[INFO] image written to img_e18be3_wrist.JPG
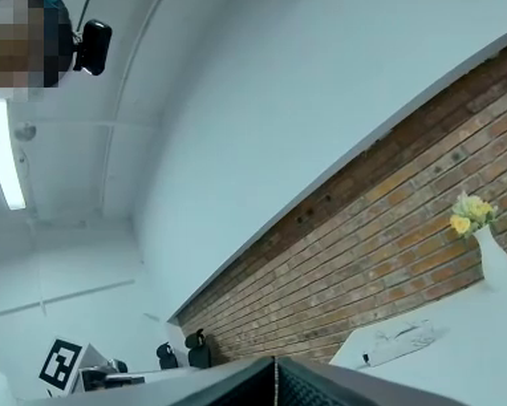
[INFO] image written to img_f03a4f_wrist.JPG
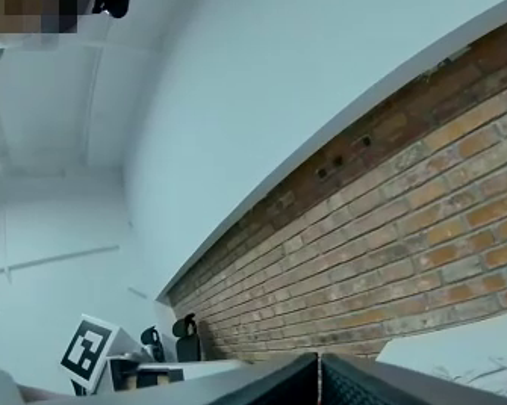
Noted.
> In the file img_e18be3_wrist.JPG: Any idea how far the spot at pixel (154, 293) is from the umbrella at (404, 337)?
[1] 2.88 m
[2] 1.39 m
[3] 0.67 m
1
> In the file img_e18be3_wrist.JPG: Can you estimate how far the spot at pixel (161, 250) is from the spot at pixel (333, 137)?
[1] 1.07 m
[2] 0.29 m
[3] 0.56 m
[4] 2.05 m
4
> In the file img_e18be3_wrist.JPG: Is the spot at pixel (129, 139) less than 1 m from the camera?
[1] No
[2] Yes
1
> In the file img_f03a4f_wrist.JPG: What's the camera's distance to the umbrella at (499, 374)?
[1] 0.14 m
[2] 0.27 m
1
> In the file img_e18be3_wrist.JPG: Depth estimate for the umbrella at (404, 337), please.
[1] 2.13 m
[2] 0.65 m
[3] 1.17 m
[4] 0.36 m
4
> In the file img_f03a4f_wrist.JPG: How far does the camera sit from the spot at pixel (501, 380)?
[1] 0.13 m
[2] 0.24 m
1
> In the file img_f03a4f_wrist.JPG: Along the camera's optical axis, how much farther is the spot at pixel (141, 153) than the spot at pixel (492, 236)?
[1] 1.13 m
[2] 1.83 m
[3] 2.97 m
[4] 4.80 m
2
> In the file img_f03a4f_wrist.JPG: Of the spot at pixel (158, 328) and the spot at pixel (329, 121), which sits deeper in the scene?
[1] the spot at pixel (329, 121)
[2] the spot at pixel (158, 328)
2
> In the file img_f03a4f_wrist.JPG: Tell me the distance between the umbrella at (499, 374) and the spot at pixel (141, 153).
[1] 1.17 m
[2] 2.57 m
2
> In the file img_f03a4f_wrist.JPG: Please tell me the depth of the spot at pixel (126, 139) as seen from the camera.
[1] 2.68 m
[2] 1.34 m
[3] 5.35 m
1
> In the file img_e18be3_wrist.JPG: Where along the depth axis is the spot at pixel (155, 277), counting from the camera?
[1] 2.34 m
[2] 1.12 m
1
